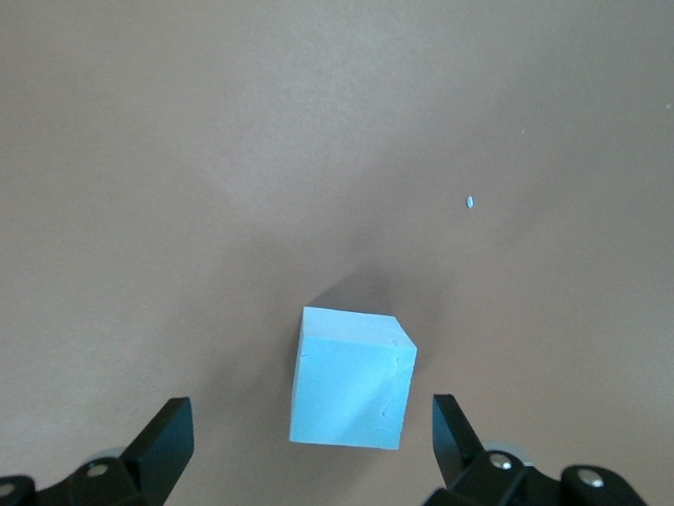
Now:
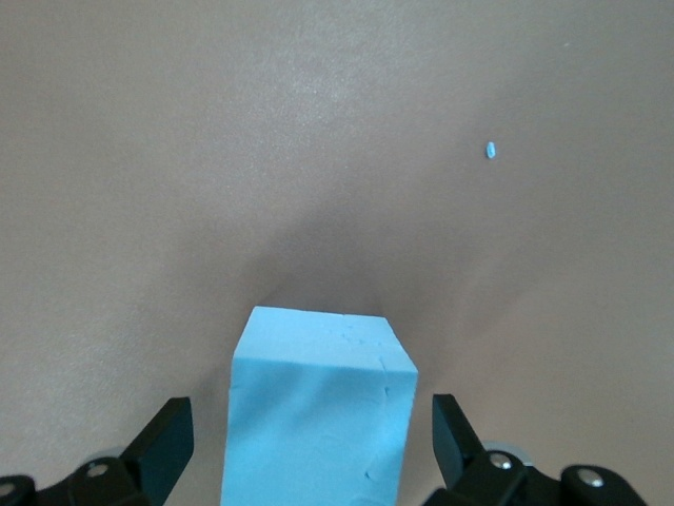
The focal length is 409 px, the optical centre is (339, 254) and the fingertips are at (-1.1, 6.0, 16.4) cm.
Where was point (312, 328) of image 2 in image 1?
[347, 321]
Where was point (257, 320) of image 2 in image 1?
[309, 316]
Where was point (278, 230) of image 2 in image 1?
[320, 251]
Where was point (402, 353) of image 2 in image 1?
[407, 338]
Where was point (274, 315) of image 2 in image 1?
[320, 313]
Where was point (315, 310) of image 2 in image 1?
[347, 310]
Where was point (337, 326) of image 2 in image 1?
[363, 320]
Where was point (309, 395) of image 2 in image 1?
[348, 361]
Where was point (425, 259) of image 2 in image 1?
[424, 277]
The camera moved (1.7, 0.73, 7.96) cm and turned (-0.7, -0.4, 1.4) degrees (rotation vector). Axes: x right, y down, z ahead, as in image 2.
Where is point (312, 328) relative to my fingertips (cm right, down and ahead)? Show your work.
In image 1: (347, 321)
Lens distortion: small
Corrected for the turn = (347, 321) rotated by (0.7, 0.4, -1.4) degrees = (351, 316)
Parallax in x = 351 - 312 = 39 px
Pixels from centre = 351 - 339 = 12 px
Depth = (focal length * move right - pixels from centre * move ahead) / parallax = (409 * 1.7 - 12 * 7.96) / 39 = (695.3 - 95.52) / 39 = 599.78 / 39 = 15.4 cm
Right of the camera = (x - centre x) * depth / focal length = (312 - 339) * 15.4 / 409 = -1.0 cm
Down from the camera = (y - centre y) * depth / focal length = (328 - 254) * 15.4 / 409 = 2.8 cm
Offset = (right, down, depth) - fingertips = (-1.0, 2.8, 15.4) - (-1.1, 6.0, 16.4) = (0.1, -3.2, -1.0) cm
Between the fingers? no
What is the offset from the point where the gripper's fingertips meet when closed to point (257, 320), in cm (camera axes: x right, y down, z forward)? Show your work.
In image 1: (309, 316)
Lens distortion: small
Corrected for the turn = (309, 316) rotated by (0.7, 0.4, -1.4) degrees = (313, 312)
Parallax in x = 313 - 257 = 56 px
Pixels from centre = 313 - 339 = -26 px
Depth = (focal length * move right - pixels from centre * move ahead) / parallax = (409 * 1.7 - (-26) * 7.96) / 56 = (695.3 - (-206.96)) / 56 = 902.26 / 56 = 16.1 cm
Right of the camera = (x - centre x) * depth / focal length = (257 - 339) * 16.1 / 409 = -3.2 cm
Down from the camera = (y - centre y) * depth / focal length = (320 - 254) * 16.1 / 409 = 2.6 cm
Offset = (right, down, depth) - fingertips = (-3.2, 2.6, 16.1) - (-1.1, 6.0, 16.4) = (-2.1, -3.4, -0.3) cm
Between the fingers? no
